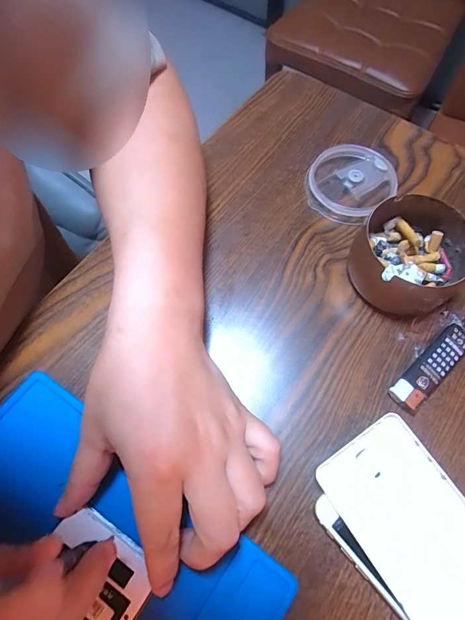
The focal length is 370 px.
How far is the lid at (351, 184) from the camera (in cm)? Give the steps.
Endpoints: (305, 184), (398, 184)
True span ≈ 8.7 cm
Apparent span = 398 − 305 = 93 px
Distance from the camera = focal length × true span / apparent span = 370 × 8.7 / 93 = 34.6 cm
